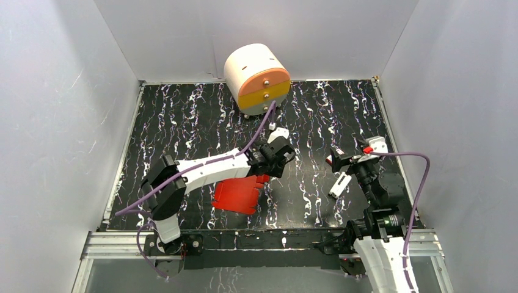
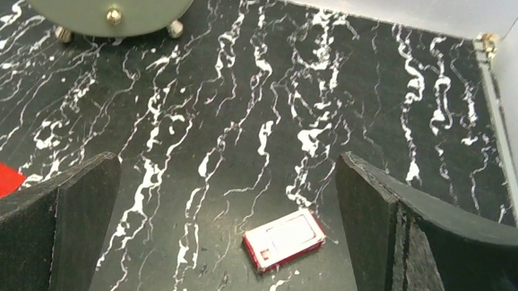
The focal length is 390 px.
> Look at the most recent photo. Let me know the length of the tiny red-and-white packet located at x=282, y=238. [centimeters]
~7 cm
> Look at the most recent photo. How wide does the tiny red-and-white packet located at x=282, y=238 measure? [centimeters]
~4 cm
